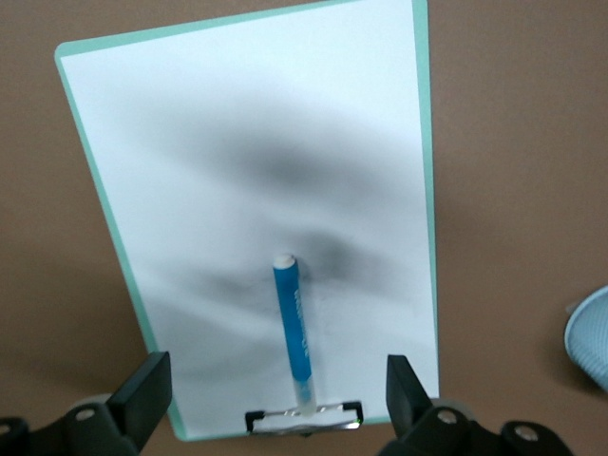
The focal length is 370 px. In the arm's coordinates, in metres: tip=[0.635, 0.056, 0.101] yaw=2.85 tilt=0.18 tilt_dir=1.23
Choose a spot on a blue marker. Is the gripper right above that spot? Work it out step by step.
Blue marker: at (286, 265)
Going straight down, the gripper lands at: (290, 279)
Error right in the image ≈ -0.003 m
Error up in the image ≈ 0.010 m
Image right, in the arm's axes = (cos(yaw), sin(yaw)) = (cos(2.85), sin(2.85)) = (-0.958, 0.287)
Image up, in the arm's axes = (-sin(yaw), cos(yaw)) = (-0.287, -0.958)
Move = error right * image right + error up * image up = -0.003 * (-0.958, 0.287) + 0.010 * (-0.287, -0.958) = (0.000, -0.010) m
Target = tip + move = (0.635, 0.056) + (0.000, -0.010) = (0.635, 0.046) m
Distance to move = sqrt(0.000^2 + (-0.010)^2) = 0.010 m
Lined up (within 0.02 m)? 0.010 < 0.02, so yes
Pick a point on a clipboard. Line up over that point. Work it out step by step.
Clipboard: at (248, 138)
Going straight down, the gripper lands at: (290, 279)
Error right in the image ≈ -0.025 m
Error up in the image ≈ 0.093 m
Image right, in the arm's axes = (cos(yaw), sin(yaw)) = (cos(2.85), sin(2.85)) = (-0.958, 0.287)
Image up, in the arm's axes = (-sin(yaw), cos(yaw)) = (-0.287, -0.958)
Move = error right * image right + error up * image up = -0.025 * (-0.958, 0.287) + 0.093 * (-0.287, -0.958) = (-0.003, -0.096) m
Target = tip + move = (0.635, 0.056) + (-0.003, -0.096) = (0.632, -0.040) m
Distance to move = sqrt((-0.003)^2 + (-0.096)^2) = 0.096 m
Already lined up (within 0.02 m)? 0.096 >= 0.02, so no
